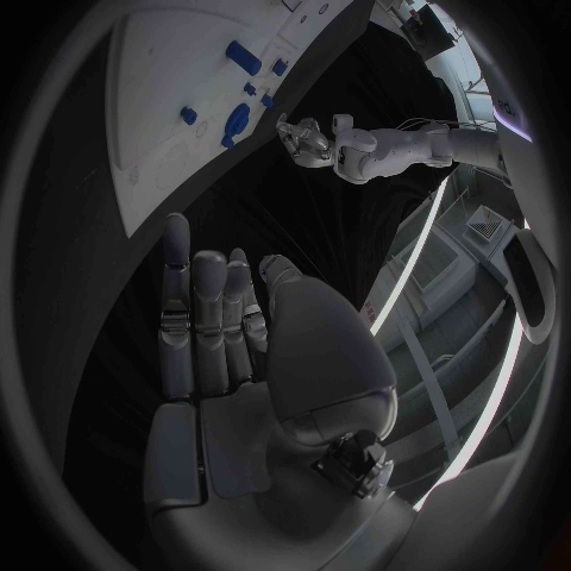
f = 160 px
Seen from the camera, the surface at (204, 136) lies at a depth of 197 mm.
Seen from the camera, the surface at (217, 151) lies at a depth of 284 mm.
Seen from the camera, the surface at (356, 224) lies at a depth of 1140 mm.
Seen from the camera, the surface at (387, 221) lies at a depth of 1234 mm.
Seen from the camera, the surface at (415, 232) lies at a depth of 2290 mm.
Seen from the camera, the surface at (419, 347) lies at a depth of 1431 mm.
